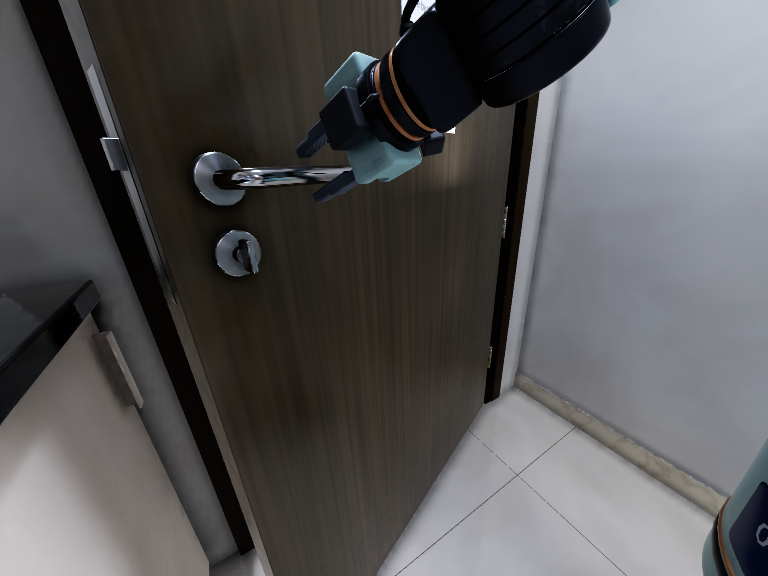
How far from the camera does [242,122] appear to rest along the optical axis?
309 mm

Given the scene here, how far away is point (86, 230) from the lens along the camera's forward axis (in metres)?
0.503

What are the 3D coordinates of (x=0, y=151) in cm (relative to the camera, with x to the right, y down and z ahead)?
(-56.7, -20.2, 43.0)

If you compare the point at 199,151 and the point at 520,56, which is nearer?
the point at 520,56

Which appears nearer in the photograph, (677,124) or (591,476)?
(677,124)

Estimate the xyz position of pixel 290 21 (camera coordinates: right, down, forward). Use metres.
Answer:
(-0.105, -0.299, 0.326)

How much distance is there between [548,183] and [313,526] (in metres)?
1.273

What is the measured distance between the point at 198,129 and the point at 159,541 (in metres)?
0.725

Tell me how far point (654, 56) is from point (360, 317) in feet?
3.526

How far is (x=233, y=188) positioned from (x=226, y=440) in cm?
31.4

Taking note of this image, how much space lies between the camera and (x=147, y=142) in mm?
253

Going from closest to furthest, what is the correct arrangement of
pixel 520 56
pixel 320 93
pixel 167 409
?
1. pixel 520 56
2. pixel 320 93
3. pixel 167 409

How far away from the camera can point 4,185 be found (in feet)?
1.449

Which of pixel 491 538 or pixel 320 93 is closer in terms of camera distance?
pixel 320 93

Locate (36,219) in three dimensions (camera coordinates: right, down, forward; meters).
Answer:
(-0.560, -0.110, 0.469)

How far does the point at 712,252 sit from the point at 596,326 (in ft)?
1.293

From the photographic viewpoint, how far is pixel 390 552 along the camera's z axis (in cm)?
86.3

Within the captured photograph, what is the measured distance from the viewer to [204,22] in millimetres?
267

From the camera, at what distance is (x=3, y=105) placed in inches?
16.50

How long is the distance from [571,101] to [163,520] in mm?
1596

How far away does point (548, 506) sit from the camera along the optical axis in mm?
959

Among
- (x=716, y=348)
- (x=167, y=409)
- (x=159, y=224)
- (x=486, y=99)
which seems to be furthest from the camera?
(x=716, y=348)

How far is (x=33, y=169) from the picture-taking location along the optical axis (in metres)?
0.452
